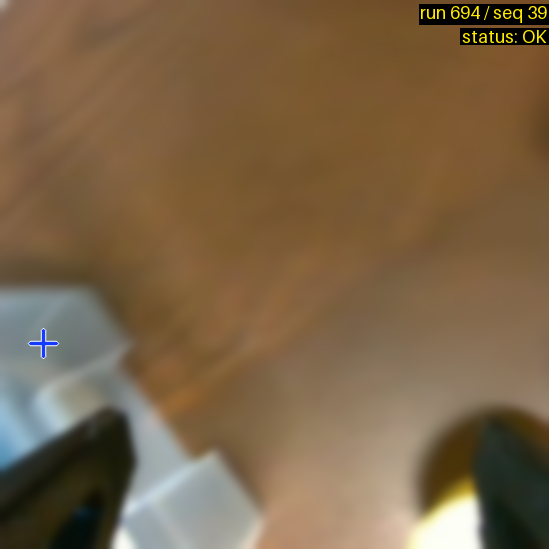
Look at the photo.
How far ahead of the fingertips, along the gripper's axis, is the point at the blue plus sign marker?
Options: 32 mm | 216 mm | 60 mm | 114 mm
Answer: 216 mm
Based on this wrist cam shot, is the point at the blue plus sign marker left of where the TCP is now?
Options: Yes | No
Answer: Yes
